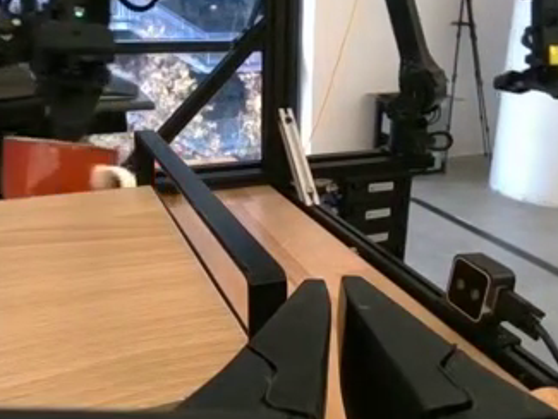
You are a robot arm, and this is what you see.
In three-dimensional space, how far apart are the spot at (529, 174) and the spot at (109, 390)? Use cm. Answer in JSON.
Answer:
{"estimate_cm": 349.8}
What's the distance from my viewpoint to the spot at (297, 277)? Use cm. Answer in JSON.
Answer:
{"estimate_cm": 56.5}
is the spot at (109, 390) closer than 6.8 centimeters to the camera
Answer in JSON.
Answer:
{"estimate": false}
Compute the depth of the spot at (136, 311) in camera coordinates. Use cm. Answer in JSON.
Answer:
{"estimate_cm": 19.8}
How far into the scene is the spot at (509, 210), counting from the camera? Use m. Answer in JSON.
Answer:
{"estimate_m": 3.254}
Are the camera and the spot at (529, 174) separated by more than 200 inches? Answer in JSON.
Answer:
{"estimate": false}
